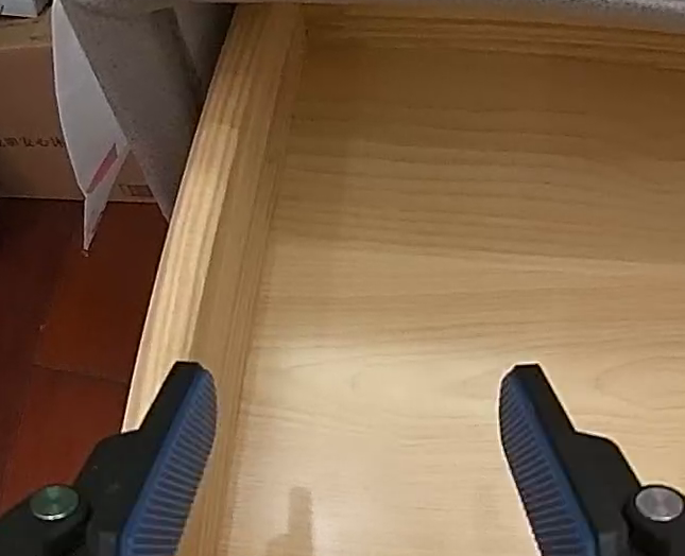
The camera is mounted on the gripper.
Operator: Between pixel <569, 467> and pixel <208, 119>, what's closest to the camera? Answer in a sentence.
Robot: Of the two, pixel <569, 467> and pixel <208, 119>, the one nearest the camera is pixel <569, 467>.
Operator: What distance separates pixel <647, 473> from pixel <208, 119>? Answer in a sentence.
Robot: The direct distance between pixel <647, 473> and pixel <208, 119> works out to 20.7 centimeters.
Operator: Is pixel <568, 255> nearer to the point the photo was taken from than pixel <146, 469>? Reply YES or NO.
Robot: NO
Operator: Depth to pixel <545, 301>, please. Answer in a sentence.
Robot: By my estimate, pixel <545, 301> is 25.6 centimeters from the camera.
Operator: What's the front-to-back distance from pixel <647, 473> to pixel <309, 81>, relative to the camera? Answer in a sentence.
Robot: Measured from the camera, pixel <309, 81> sits behind pixel <647, 473> by 8.8 centimeters.
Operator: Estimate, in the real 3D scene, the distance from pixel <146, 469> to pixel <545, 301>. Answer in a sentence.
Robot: The real-world distance between pixel <146, 469> and pixel <545, 301> is approximately 20.1 centimeters.
